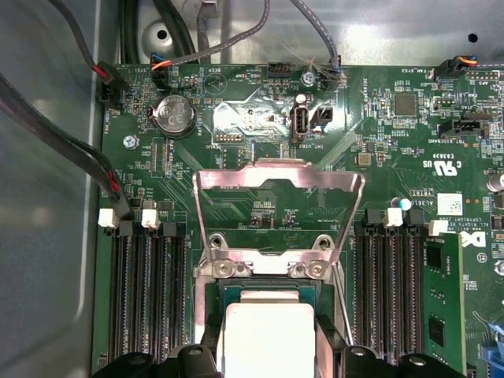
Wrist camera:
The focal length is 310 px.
Q: I want to know how far the chip at (405,106) is from the camera. In inches, please. Answer in a sentence.
A: Relative to the camera, the chip at (405,106) sits at a depth of 6.6 in.
Q: Could you tell me the width of the chip at (405,106) in inches? Answer in a sentence.
A: Edge to edge, the chip at (405,106) spans 0.4 in.
